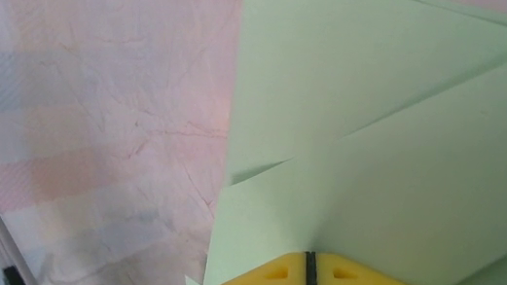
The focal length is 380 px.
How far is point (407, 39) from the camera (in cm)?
6.8
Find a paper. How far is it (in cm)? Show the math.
Pixel: (435, 191)
Edges: (396, 114), (467, 274)
Span in pixels = √((467 − 396)² + (274 − 114)²) = 175 px
Actual span ≈ 3.2 cm
Depth = focal length × actual span ÷ span in pixels = 380 × 3.2 ÷ 175 = 6.9 cm
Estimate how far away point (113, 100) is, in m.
0.159
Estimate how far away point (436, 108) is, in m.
0.067
